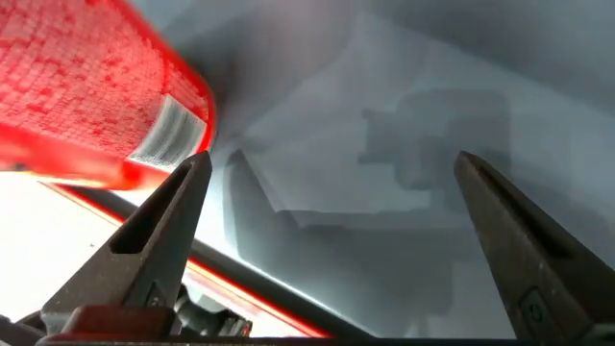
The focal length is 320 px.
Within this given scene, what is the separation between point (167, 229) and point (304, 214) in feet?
0.217

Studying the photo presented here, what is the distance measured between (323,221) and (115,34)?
0.100 metres

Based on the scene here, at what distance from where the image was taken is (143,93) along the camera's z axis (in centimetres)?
9.5

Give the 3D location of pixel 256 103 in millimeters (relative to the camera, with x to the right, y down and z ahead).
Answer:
(-24, -33, 149)

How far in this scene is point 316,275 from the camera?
0.448 feet

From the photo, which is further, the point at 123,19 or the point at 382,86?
the point at 382,86

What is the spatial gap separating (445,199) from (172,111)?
118mm

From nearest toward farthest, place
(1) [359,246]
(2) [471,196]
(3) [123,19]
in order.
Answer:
(3) [123,19], (2) [471,196], (1) [359,246]

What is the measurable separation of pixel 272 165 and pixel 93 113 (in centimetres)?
7.4

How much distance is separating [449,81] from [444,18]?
0.106ft

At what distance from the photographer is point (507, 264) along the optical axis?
0.089 meters

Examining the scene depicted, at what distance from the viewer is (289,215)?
0.463ft

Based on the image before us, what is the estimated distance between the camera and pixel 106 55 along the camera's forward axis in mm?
80

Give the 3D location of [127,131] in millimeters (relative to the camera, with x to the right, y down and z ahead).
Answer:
(-56, -13, 97)

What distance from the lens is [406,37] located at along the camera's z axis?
0.500ft

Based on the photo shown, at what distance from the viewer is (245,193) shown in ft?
0.469

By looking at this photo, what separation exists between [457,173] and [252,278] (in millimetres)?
95

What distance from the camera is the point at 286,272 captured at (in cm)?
13.7

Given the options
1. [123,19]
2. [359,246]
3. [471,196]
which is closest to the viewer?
[123,19]

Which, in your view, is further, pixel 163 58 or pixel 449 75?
pixel 449 75

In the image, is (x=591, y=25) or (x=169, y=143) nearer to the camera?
(x=169, y=143)

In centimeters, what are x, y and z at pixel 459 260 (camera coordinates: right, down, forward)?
(6.6, 3.8, 13.6)

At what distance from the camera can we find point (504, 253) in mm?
90
